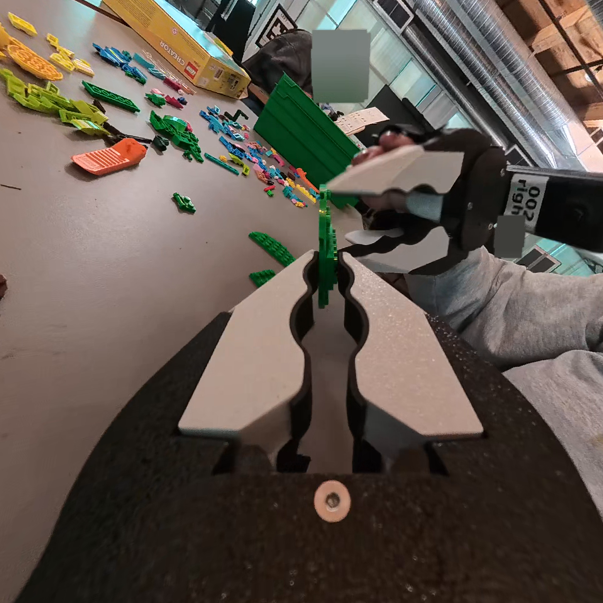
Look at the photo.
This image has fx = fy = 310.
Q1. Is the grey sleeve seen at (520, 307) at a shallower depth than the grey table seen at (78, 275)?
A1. No.

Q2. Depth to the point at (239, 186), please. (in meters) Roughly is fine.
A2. About 0.39 m.

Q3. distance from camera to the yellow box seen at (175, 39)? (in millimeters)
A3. About 552 mm.

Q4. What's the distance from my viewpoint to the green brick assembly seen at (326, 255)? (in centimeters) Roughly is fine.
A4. About 13 cm.

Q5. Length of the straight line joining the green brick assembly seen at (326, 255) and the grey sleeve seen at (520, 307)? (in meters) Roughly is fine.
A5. About 0.38 m.

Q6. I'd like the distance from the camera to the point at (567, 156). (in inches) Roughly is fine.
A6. About 161 in.

